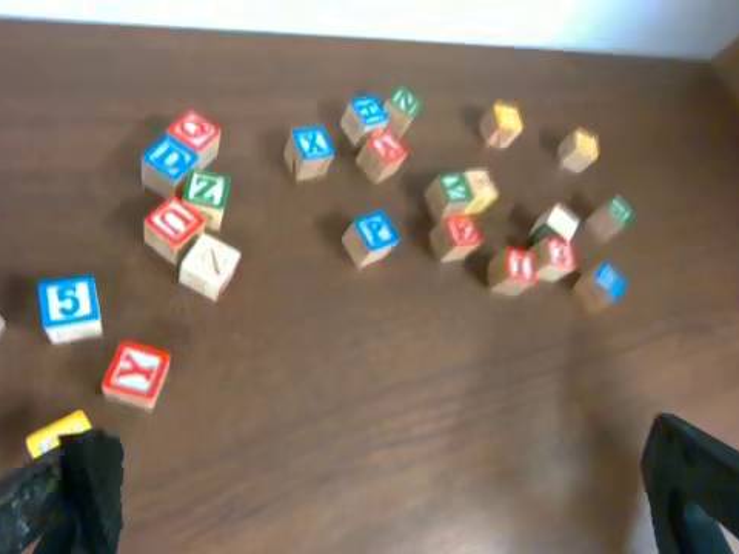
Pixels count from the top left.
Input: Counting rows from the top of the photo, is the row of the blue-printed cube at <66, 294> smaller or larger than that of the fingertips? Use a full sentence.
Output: The row number is smaller for the blue-printed cube at <66, 294>.
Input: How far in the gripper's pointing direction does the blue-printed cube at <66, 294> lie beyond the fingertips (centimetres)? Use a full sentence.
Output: The fingertips would come level with the blue-printed cube at <66, 294> after a forward move of 19.7 cm.
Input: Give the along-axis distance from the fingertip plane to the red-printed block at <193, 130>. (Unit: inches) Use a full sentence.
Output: For the fingertips to be even with the red-printed block at <193, 130>, the arm must advance 12.8 in.
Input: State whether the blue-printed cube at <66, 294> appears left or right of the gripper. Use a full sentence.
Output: Relative to the gripper, the blue-printed cube at <66, 294> is on the left.
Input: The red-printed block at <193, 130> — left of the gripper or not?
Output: Yes
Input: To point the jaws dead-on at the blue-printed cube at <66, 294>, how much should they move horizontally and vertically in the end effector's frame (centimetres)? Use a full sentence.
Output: To center the blue-printed cube at <66, 294> on the tool axis, the gripper moves 18.3 cm to the left and 7.1 cm down.
